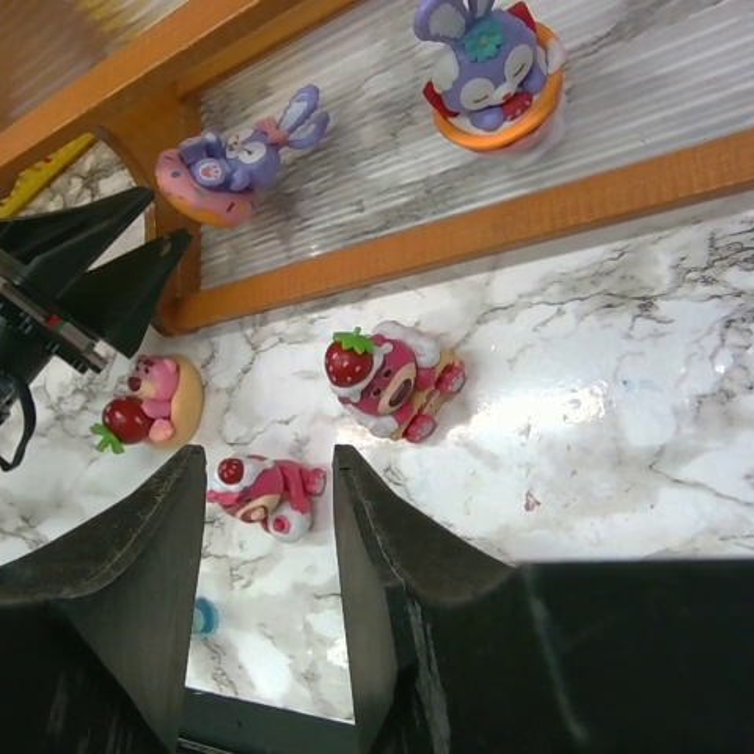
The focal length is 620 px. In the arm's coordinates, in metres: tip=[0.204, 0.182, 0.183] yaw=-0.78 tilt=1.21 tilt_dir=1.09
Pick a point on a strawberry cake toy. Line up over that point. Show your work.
Strawberry cake toy: pixel (391, 376)
Where the gripper would land: (511, 488)
Gap right in the picture ≈ -0.031 m
Gap up in the picture ≈ 0.048 m
Picture right, in the arm's axes = (cos(yaw), sin(yaw)) = (cos(-0.78), sin(-0.78)) = (0.711, -0.703)
Picture up, in the arm's axes = (-sin(yaw), cos(yaw)) = (0.703, 0.711)
Move = gap right × picture right + gap up × picture up = -0.031 × (0.711, -0.703) + 0.048 × (0.703, 0.711) = (0.012, 0.056) m
Goal = tip + move = (0.204, 0.182) + (0.012, 0.056) = (0.216, 0.238) m
Distance to move = √(0.012² + 0.056²) = 0.057 m
Already lined up (within 0.02 m)? 0.057 ≥ 0.02, so no
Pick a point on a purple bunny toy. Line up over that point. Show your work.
Purple bunny toy: pixel (242, 164)
Where the gripper would land: (511, 488)
Gap right in the picture ≈ -0.110 m
Gap up in the picture ≈ 0.179 m
Picture right, in the arm's axes = (cos(yaw), sin(yaw)) = (cos(-0.78), sin(-0.78)) = (0.711, -0.703)
Picture up, in the arm's axes = (-sin(yaw), cos(yaw)) = (0.703, 0.711)
Move = gap right × picture right + gap up × picture up = -0.110 × (0.711, -0.703) + 0.179 × (0.703, 0.711) = (0.048, 0.205) m
Goal = tip + move = (0.204, 0.182) + (0.048, 0.205) = (0.252, 0.387) m
Distance to move = √(0.048² + 0.205²) = 0.211 m
Already lined up (within 0.02 m)? 0.211 ≥ 0.02, so no
